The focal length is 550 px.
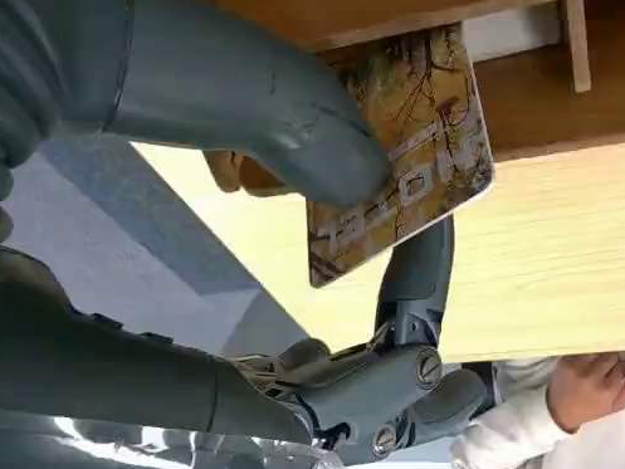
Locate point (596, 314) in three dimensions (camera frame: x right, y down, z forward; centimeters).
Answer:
(26.4, 7.5, 47.4)

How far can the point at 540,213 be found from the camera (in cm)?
36.8

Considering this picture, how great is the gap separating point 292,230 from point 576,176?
0.691 feet

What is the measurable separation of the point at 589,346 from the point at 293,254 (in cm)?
32.2

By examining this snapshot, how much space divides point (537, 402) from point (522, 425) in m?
0.05

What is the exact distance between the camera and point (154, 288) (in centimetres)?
229.1

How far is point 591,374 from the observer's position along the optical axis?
68.6 centimetres

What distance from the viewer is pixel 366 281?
476mm

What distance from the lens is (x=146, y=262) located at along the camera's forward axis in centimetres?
212.0

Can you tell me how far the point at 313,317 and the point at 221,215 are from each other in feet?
0.56

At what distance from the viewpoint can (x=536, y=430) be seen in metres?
0.80

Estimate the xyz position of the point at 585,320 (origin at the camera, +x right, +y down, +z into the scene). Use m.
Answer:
(0.257, 0.081, 0.484)

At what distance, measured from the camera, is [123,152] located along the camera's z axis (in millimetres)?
1612

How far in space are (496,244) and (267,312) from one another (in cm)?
109.0

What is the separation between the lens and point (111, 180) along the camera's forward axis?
5.669 ft

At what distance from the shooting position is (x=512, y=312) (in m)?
0.49

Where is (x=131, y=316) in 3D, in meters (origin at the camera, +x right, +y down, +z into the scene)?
(-0.791, 0.364, 2.527)

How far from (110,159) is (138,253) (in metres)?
0.52
